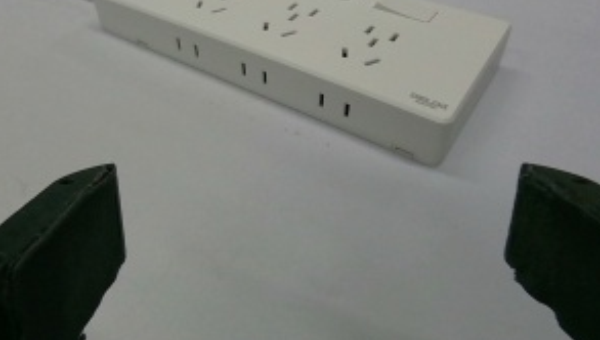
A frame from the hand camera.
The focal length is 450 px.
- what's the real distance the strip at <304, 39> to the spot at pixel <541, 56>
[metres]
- 0.130 m
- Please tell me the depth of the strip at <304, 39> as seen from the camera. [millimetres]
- 207 mm
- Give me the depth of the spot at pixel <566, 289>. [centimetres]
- 8.3 cm
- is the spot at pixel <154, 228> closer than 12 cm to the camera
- Nope
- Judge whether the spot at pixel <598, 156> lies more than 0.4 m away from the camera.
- Nope
